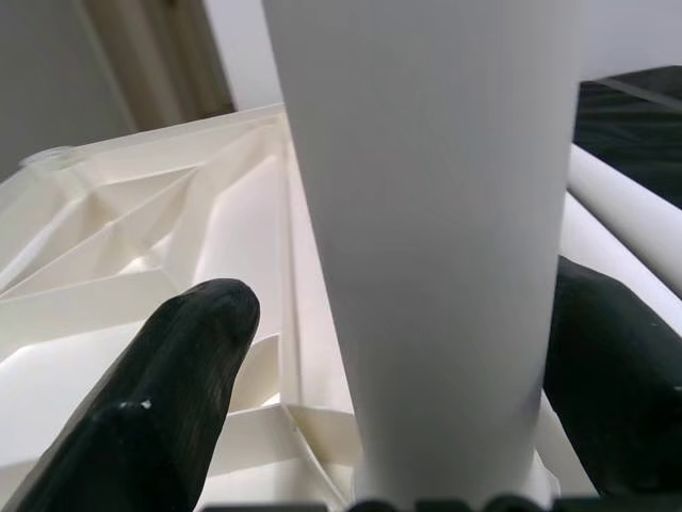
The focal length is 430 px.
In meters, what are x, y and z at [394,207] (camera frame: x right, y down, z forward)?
(0.007, -0.005, 0.053)

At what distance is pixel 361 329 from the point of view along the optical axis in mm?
64

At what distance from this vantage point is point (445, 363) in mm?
61

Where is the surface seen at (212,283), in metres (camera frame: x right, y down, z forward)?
(-0.027, 0.007, 0.091)

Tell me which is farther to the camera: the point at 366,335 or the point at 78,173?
the point at 78,173

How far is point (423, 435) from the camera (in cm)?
7.0

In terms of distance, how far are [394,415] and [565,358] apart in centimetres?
3.1

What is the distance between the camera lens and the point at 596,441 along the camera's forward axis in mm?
65

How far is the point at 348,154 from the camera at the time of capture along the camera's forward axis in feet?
0.17

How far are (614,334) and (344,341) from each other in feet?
0.14

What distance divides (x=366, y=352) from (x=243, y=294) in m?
0.04

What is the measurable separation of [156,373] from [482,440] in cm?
5.2

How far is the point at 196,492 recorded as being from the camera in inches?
2.68

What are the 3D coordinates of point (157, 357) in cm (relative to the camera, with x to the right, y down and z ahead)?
(-2.8, 1.6, 6.4)

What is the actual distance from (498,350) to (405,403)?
0.055 feet

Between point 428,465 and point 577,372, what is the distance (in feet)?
0.10

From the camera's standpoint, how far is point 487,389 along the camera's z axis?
2.51 inches

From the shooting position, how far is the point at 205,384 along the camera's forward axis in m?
0.07

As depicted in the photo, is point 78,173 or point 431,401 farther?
point 78,173

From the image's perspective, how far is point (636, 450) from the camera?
60 mm

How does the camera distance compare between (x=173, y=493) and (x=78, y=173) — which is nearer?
(x=173, y=493)
